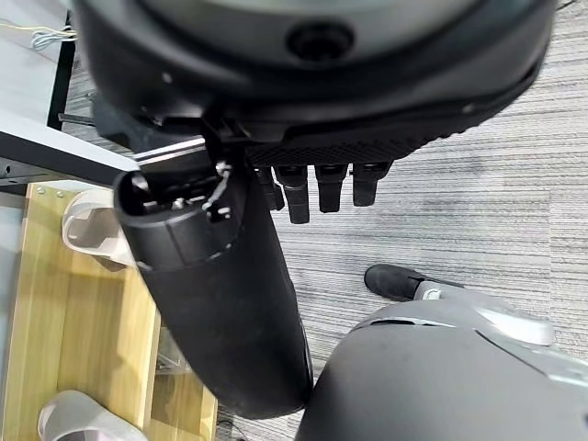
A string stretched from the spot at pixel x=397, y=348 to the spot at pixel x=400, y=376 would measure 1.1 cm.
Straight-line distance, the spot at pixel x=233, y=305 to the spot at pixel x=518, y=130: 66.6 cm.
From where the picture was taken, the spot at pixel x=418, y=183 is about 57.7 cm away.
From the camera's viewpoint, the farther of the spot at pixel x=397, y=348 and the spot at pixel x=535, y=253 is the spot at pixel x=535, y=253.
The distance from the camera to the spot at pixel x=37, y=62 comes out to 91.8 cm.
